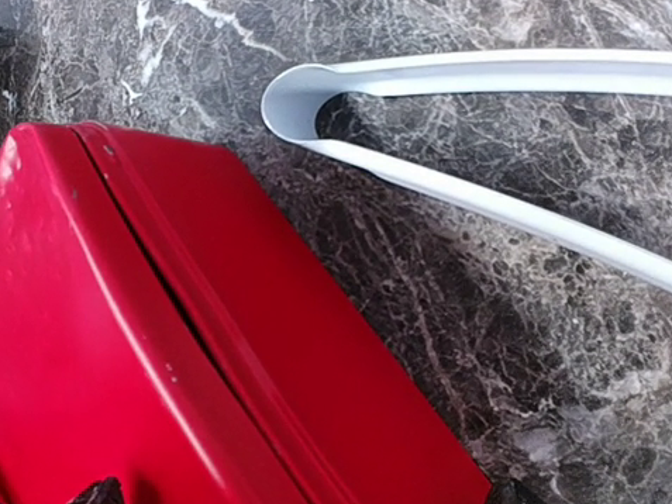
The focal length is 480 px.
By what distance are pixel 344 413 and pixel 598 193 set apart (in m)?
0.079

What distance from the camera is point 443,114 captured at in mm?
124

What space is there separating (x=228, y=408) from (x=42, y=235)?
5.9 cm

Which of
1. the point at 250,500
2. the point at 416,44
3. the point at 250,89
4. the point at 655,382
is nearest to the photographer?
the point at 250,500

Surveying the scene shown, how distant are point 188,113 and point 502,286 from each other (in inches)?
4.91

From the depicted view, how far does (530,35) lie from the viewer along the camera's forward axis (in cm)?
11.2

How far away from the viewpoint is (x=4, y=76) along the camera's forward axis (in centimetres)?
25.5

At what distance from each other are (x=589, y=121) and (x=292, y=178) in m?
0.087

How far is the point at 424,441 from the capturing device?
4.37 inches

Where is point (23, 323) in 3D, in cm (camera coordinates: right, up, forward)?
(-8.1, -1.8, 10.7)

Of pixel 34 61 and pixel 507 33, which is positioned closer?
pixel 507 33

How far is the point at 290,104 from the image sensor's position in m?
0.130

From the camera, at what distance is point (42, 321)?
10.0cm

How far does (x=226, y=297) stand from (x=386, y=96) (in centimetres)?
7.3

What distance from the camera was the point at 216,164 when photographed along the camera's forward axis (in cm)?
13.8

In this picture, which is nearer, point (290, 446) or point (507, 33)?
point (290, 446)

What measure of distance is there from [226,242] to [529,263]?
7.5 cm

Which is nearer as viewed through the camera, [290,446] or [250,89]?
[290,446]

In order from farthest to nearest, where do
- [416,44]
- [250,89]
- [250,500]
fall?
[250,89] > [416,44] > [250,500]

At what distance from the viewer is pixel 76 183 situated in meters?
0.094

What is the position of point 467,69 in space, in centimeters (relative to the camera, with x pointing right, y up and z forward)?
(3.5, 4.8, 11.9)

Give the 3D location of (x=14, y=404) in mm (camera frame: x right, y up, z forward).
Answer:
(-96, -46, 118)

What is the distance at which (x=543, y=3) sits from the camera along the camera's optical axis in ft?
0.358
